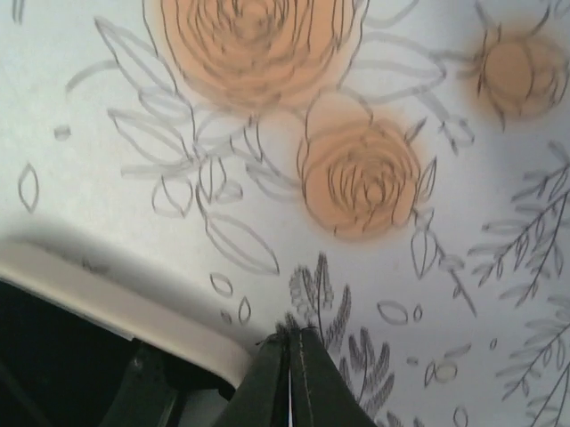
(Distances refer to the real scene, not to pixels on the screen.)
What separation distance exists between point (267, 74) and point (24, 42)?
0.049 meters

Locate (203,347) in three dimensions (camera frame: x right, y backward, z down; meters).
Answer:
(-0.019, -0.090, 0.032)

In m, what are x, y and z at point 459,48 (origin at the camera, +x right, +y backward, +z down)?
(0.036, -0.078, -0.034)

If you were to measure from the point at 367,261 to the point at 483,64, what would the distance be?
4.9cm

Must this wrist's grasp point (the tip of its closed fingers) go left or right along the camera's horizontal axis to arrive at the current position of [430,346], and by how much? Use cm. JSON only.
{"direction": "right", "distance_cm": 3.4}

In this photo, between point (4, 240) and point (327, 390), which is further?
point (4, 240)

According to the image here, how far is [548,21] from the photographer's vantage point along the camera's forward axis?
0.077 m

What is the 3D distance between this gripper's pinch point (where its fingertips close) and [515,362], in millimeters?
58

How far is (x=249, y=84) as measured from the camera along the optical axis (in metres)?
0.079

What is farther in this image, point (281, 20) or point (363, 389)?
point (363, 389)

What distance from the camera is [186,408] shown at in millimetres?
94

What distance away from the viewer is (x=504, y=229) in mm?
88

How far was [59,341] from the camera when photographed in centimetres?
8.7

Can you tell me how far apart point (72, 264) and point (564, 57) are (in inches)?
4.58

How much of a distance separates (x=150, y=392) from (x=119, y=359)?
0.011 metres

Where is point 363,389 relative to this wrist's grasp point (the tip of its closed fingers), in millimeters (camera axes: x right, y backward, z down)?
(18, -4, 11)

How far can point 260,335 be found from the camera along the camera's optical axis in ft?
0.310

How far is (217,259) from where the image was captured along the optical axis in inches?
3.49

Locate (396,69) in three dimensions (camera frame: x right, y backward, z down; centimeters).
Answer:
(2.3, -7.9, -3.0)

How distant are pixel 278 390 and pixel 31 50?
0.271 feet

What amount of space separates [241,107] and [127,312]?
0.053 meters

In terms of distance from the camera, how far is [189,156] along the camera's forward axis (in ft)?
0.270

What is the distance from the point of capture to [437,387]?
0.100 metres
